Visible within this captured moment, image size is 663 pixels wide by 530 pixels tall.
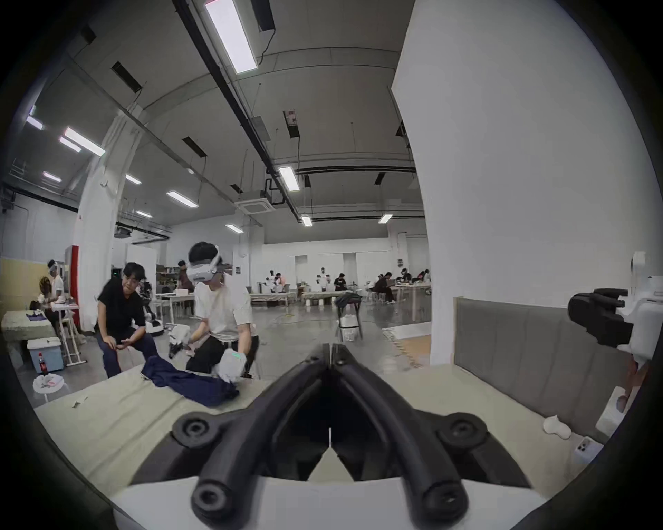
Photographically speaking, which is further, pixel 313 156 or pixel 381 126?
pixel 313 156

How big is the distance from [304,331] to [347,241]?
20.328 ft

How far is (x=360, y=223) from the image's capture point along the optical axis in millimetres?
9422

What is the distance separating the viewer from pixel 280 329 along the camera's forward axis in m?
4.002

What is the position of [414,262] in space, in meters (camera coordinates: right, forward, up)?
(4.163, 9.374, 0.165)

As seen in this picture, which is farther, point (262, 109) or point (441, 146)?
point (262, 109)

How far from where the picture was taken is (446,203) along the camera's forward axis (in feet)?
3.754

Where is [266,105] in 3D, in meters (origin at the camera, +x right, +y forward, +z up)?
(-1.679, 3.719, 4.094)

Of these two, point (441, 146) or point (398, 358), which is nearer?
point (441, 146)

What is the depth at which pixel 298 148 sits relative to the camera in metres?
5.746

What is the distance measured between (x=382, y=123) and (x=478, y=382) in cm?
625.8

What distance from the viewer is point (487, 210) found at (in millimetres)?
756

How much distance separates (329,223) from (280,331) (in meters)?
6.570

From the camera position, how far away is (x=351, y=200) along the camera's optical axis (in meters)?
10.147

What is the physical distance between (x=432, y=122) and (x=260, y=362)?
119.63 inches

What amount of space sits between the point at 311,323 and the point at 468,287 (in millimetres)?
4008

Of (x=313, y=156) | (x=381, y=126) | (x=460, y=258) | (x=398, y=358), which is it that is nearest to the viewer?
(x=460, y=258)

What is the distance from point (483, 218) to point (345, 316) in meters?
2.684

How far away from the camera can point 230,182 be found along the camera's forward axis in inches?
285.96

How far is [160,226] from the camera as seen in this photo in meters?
8.965

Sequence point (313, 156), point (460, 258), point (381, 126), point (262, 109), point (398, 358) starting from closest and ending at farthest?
point (460, 258)
point (398, 358)
point (262, 109)
point (381, 126)
point (313, 156)

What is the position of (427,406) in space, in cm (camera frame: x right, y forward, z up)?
(37.1, 57.7, -55.1)

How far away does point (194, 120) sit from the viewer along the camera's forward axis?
347.4cm
